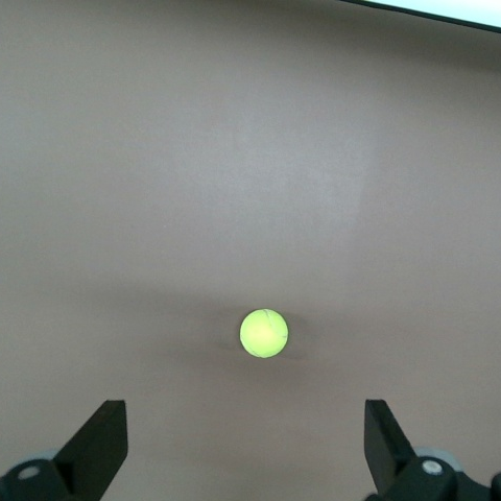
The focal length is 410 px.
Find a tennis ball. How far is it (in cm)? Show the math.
Position in the image: (263, 333)
Edge pixels: (264, 309), (264, 357)
Size in pixels = 357 - 309 = 48 px
True size ≈ 6.4 cm
Distance = focal length × true size / size in pixels = 410 × 6.4 / 48 = 54.7 cm
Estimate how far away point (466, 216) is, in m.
0.588
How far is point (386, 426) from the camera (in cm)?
12.7
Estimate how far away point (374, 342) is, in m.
0.599
